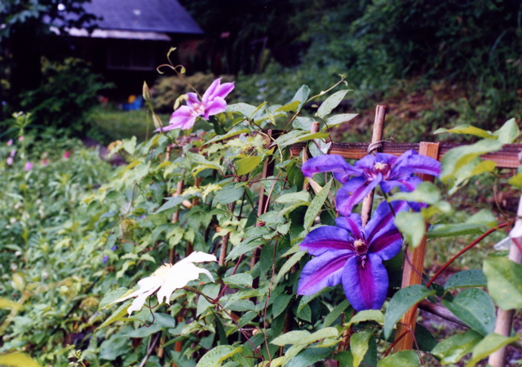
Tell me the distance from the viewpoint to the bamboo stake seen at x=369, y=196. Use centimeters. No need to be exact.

76 centimeters.

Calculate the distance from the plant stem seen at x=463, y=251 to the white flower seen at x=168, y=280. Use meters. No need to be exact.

0.34 meters.

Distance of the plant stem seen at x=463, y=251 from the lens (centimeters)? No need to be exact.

67 centimeters.

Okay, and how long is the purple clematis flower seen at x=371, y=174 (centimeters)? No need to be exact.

14 centimeters.

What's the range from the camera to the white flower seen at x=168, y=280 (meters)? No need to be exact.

0.79 meters.

